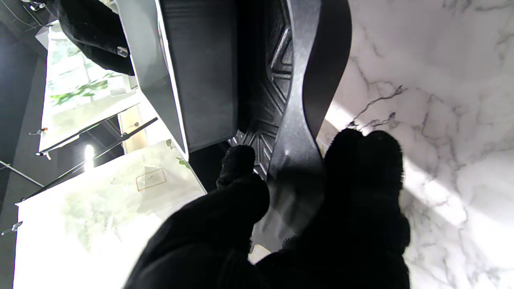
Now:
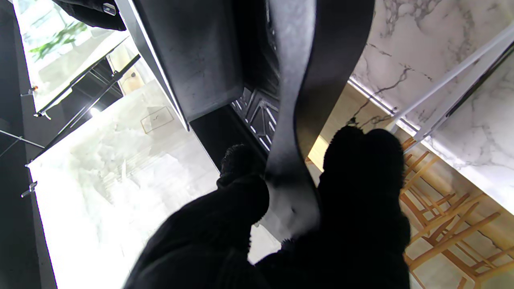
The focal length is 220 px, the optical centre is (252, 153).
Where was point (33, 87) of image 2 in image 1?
[43, 128]
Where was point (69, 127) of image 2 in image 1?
[71, 172]
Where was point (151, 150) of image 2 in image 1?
[140, 207]
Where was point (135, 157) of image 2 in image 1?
[123, 212]
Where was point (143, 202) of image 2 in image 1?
[121, 258]
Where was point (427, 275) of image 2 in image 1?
out of view
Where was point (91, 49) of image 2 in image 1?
[107, 105]
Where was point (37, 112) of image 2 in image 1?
[40, 151]
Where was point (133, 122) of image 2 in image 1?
[128, 178]
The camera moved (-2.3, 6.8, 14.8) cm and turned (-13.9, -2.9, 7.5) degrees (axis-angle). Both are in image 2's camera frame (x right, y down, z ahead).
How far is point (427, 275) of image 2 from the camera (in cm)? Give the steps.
Match in image 1: out of view, so can't triangulate
Depth: about 60.2 cm
